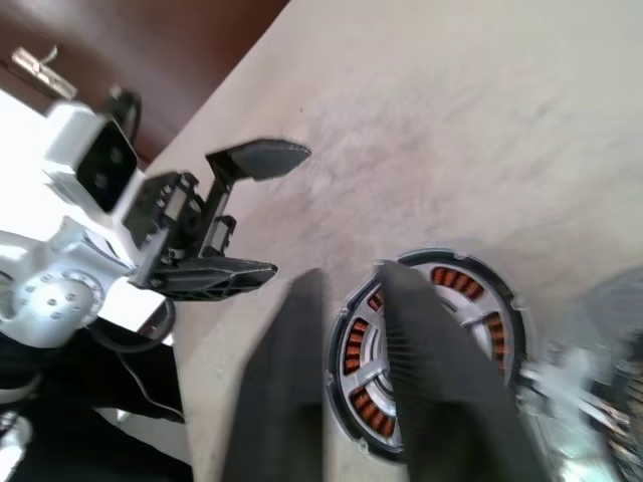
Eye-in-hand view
> how far behind the surface at (540, 201), depth-wise, is the surface at (180, 345)?
16.9 cm
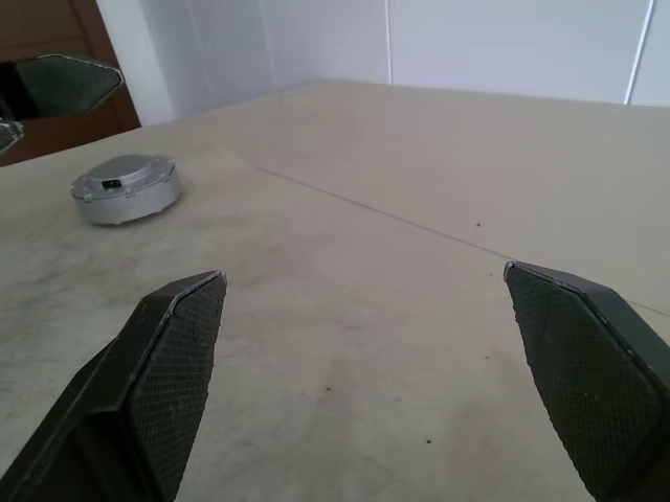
> how far behind the surface at (166, 425), depth-wise, is the surface at (19, 281)?
24.1 cm
